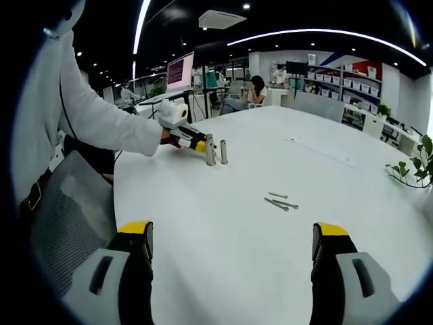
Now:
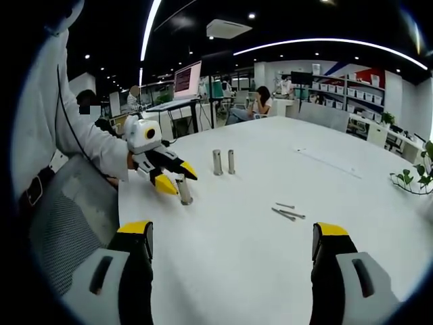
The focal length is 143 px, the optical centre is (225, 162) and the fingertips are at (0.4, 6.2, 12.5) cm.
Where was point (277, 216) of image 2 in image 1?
[270, 206]
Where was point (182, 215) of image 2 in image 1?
[176, 207]
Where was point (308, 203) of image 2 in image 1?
[302, 193]
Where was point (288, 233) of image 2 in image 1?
[282, 225]
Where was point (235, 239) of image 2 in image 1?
[228, 230]
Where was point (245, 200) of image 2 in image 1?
[237, 190]
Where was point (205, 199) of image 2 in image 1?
[198, 190]
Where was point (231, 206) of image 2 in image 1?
[224, 196]
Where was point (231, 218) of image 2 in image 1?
[224, 209]
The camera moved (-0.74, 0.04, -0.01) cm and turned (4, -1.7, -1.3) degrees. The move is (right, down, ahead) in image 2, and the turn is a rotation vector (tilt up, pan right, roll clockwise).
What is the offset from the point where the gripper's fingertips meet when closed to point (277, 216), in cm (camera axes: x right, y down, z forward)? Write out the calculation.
Same point in image 1: (270, 206)
Lens distortion: small
Without the rotation = (270, 206) rotated by (-4, 1.7, 1.3) degrees = (275, 219)
Disparity in y = 219 − 216 = 3 px, too small to triangulate
Depth by eye ≈ 23.6 cm
Right of the camera ≈ 9.4 cm
Down from the camera ≈ 9.7 cm
From the fingertips = (right, down, depth) − fingertips = (9.4, 9.7, 23.6) − (0.4, 6.2, 12.5) = (9.0, 3.5, 11.1) cm
Would closing now pinch that exact spot? no
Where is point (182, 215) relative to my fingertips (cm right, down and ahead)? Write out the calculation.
Same point in image 1: (176, 207)
Lens distortion: small
Without the rotation = (176, 207) rotated by (-4, 1.7, 1.3) degrees = (178, 217)
Disparity in x = 178 − 182 = -4 px, too small to triangulate
Depth by eye ≈ 25.0 cm
Right of the camera ≈ -8.2 cm
Down from the camera ≈ 10.0 cm
From the fingertips = (right, down, depth) − fingertips = (-8.2, 10.0, 25.0) − (0.4, 6.2, 12.5) = (-8.6, 3.8, 12.5) cm
Would closing now pinch that exact spot? no
